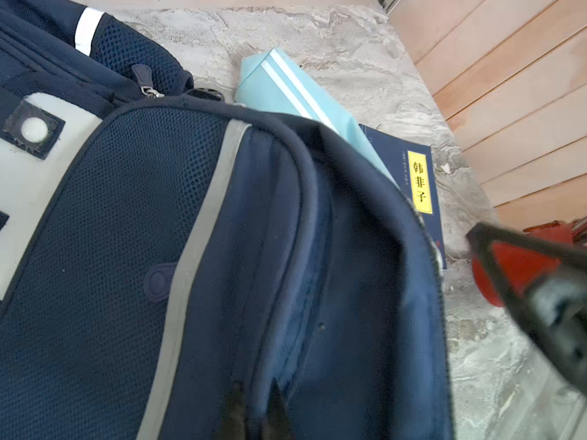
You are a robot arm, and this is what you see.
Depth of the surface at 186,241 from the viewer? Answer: 125 millimetres
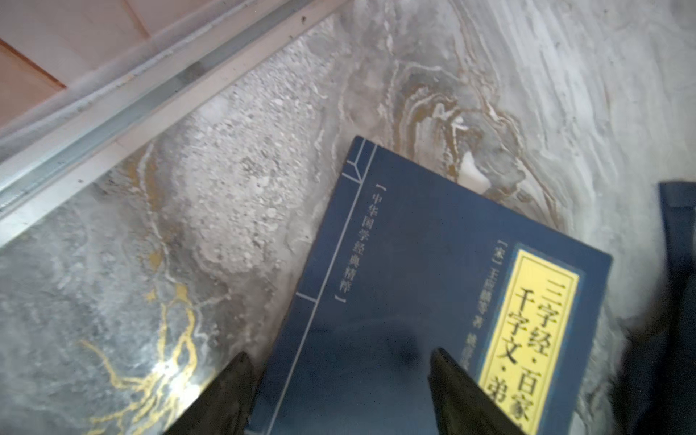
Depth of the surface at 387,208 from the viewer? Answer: 105 millimetres
